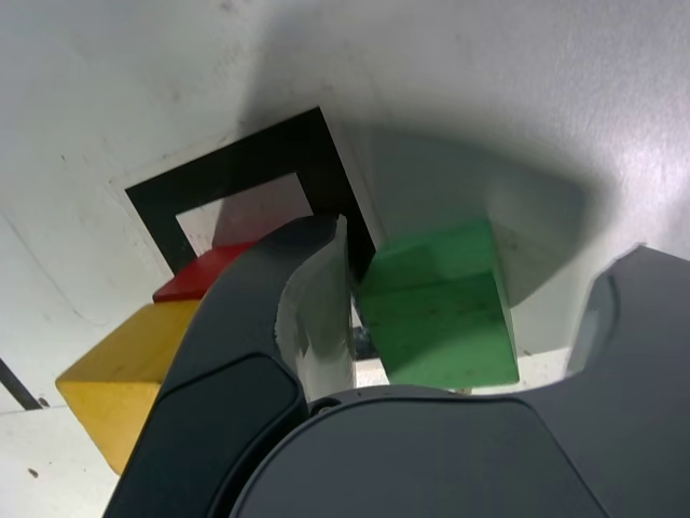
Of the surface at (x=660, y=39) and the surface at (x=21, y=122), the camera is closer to the surface at (x=660, y=39).
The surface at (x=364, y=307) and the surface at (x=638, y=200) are 3.6 inches apart.
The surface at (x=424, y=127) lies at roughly 5.4 inches from the camera.
